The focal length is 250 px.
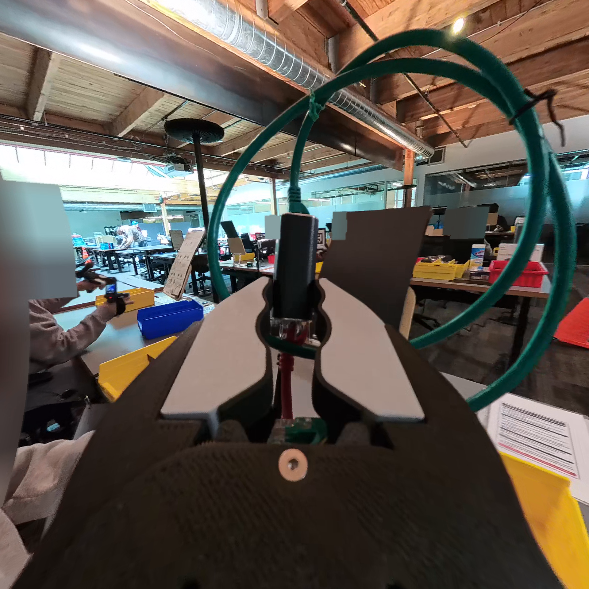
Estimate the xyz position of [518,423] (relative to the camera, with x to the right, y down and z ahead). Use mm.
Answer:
(550, 316, 608)

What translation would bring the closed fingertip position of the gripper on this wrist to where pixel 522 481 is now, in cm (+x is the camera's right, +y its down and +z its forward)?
(38.0, 31.9, 26.6)

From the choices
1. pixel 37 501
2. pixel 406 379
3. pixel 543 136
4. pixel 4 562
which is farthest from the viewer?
pixel 37 501

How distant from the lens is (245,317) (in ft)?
0.32

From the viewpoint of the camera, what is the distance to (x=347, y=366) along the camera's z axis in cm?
7.8

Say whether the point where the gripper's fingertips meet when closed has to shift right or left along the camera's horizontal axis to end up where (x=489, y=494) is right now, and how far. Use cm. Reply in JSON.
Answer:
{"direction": "right", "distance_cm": 4.0}

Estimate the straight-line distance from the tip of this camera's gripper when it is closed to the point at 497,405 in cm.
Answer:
81.5

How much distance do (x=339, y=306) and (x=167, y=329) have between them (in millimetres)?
1276

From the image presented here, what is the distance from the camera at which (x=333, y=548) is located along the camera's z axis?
40 mm

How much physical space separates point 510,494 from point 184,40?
3.20 m

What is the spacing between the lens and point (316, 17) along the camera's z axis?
109.49 inches

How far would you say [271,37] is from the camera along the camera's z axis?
2.09 metres

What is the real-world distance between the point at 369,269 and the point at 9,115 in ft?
20.94

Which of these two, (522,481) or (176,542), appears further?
(522,481)

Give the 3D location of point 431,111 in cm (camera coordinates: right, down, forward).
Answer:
(256.6, -344.2, 464.0)

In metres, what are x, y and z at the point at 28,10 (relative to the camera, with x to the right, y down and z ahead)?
(-1.603, -1.711, 1.487)

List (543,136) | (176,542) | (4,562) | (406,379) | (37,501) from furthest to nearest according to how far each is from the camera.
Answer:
(37,501) → (4,562) → (543,136) → (406,379) → (176,542)

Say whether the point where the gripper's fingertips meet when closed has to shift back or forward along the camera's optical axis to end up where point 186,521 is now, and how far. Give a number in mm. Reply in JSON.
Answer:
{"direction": "back", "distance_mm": 103}

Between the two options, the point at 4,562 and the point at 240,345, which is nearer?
the point at 240,345

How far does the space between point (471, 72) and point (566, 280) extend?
0.10 meters

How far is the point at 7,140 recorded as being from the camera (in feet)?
14.20

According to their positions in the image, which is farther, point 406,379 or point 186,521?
point 406,379

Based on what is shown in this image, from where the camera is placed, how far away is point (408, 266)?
0.67 m

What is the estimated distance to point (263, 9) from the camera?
2275 mm

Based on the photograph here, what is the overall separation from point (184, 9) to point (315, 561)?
2638 mm

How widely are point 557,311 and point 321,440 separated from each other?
11.2 cm

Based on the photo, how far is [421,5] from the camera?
2.49 metres
